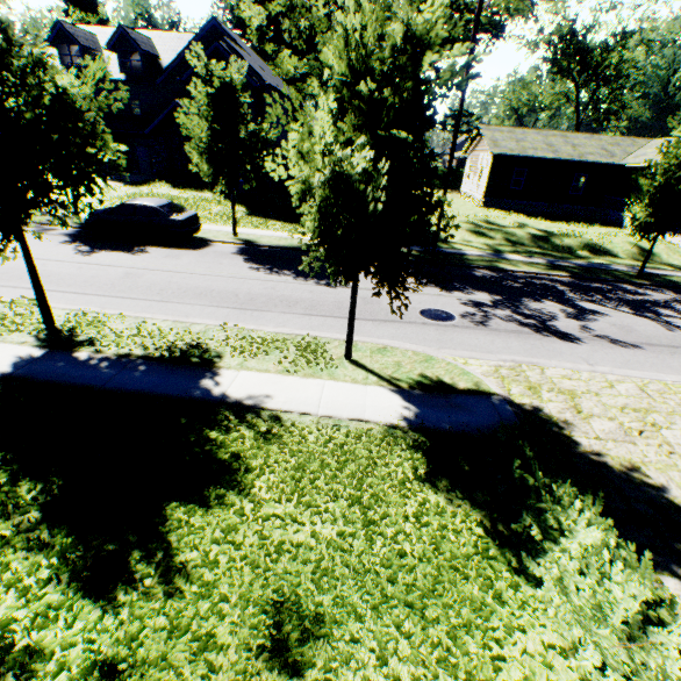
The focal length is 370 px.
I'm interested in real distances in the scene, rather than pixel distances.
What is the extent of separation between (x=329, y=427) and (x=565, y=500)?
3.50 metres

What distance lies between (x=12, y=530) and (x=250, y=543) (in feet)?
8.43

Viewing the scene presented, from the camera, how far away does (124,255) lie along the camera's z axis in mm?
14752

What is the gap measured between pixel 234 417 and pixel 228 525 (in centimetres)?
235

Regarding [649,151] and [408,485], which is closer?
[408,485]

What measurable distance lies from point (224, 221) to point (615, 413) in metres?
21.2

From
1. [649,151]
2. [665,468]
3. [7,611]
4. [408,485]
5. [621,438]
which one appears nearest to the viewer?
[7,611]

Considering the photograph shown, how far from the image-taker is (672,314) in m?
13.2

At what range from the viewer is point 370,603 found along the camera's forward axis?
11.6 feet

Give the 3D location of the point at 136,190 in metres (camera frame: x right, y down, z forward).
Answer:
(-14.79, -10.85, 27.51)

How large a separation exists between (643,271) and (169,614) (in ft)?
76.9

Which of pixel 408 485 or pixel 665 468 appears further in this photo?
pixel 665 468

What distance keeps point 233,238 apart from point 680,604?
18524mm

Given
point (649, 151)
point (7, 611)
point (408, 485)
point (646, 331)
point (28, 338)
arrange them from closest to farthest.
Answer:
point (7, 611), point (408, 485), point (28, 338), point (646, 331), point (649, 151)

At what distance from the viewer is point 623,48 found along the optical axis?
1820 inches

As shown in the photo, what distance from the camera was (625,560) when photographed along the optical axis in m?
3.68

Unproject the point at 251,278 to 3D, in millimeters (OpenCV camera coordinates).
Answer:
(-3167, -2189, 13353)

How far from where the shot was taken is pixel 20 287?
1105 cm

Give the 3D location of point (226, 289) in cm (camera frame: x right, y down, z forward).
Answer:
(-370, -161, 1211)

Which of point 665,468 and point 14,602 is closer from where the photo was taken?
point 14,602

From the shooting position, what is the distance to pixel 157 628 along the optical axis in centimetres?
317

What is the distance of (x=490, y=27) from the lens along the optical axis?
18.9 m

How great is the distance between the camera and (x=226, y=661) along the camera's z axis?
2.98m
